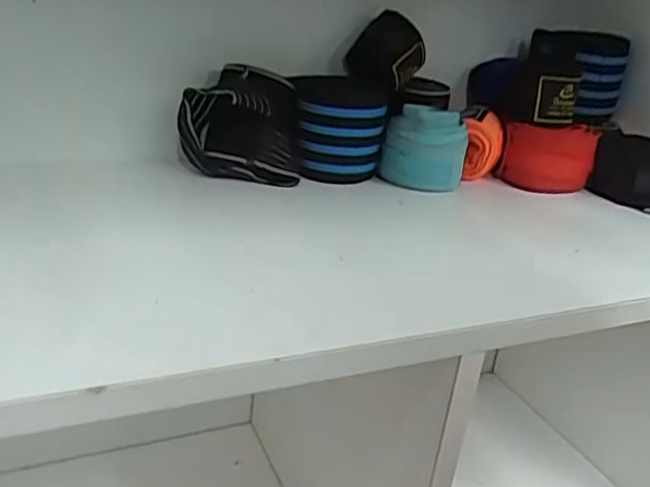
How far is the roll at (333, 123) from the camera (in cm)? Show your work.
Opposite edges: (339, 76), (339, 183)
Actual size ≈ 9.5 cm
Apparent size = 183 − 76 = 107 px
Focal length ≈ 630 px
Depth = focal length × actual size ÷ apparent size = 630 × 9.5 ÷ 107 = 55.9 cm
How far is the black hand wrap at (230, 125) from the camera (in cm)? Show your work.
Opposite edges: (177, 125), (296, 125)
Actual size ≈ 9.8 cm
Apparent size = 296 − 177 = 119 px
Depth = focal length × actual size ÷ apparent size = 630 × 9.8 ÷ 119 = 51.9 cm
